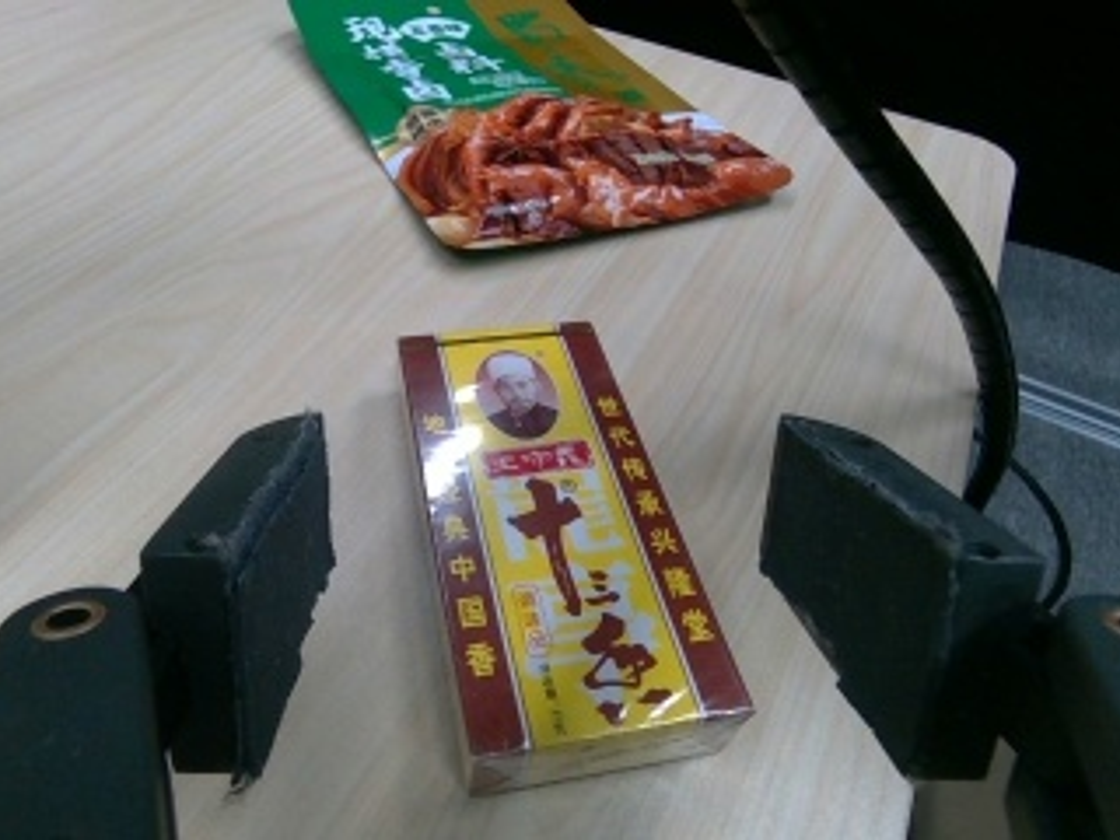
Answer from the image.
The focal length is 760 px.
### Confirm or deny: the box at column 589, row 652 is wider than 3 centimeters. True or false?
true

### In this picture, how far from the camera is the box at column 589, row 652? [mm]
about 157 millimeters

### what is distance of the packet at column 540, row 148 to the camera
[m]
about 0.316 meters

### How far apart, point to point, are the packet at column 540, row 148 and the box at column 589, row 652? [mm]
about 227 millimeters

